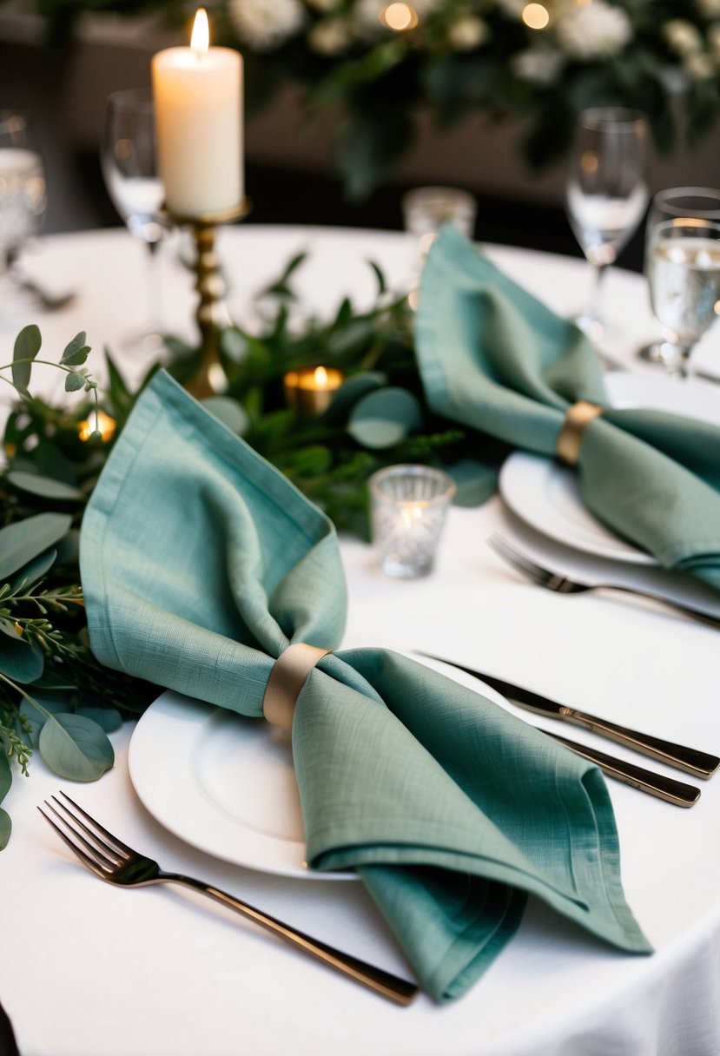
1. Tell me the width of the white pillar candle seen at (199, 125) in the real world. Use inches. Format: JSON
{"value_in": 2.5}
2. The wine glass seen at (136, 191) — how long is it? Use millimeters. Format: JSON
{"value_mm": 233}
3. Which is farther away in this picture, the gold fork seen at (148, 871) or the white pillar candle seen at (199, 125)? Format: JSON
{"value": "white pillar candle"}
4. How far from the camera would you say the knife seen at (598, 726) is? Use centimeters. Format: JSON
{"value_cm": 89.0}
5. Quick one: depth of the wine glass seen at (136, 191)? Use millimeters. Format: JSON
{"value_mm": 1466}
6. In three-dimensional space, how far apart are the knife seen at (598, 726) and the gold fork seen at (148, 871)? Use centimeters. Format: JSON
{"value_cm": 26.0}
